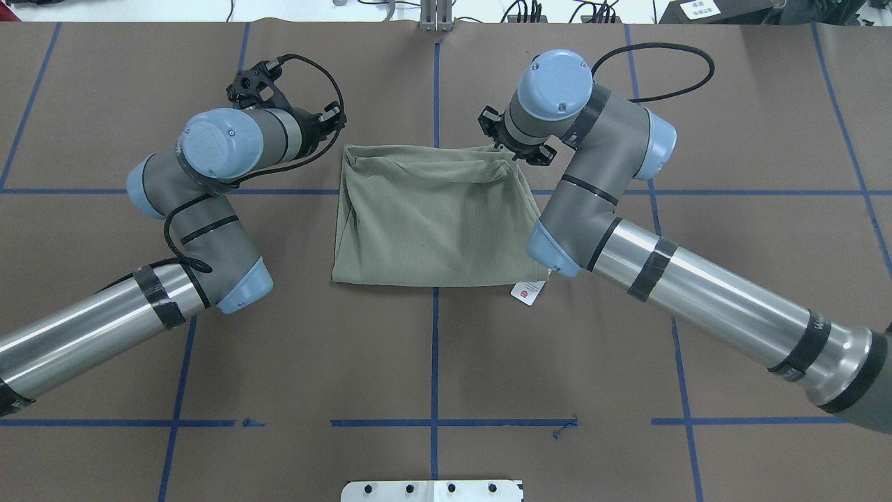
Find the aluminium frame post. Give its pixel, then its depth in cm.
(435, 15), 99.1 cm
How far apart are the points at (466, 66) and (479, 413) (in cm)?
67.8
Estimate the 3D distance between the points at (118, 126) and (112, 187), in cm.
13.4
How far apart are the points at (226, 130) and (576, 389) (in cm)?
62.1
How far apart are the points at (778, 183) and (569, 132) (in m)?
0.575
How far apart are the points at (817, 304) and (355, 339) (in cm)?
78.2
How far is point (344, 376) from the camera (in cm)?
78.3
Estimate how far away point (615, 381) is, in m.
0.785
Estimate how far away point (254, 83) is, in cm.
67.7
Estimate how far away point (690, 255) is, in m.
0.545
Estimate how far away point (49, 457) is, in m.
0.733
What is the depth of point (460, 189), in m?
0.883
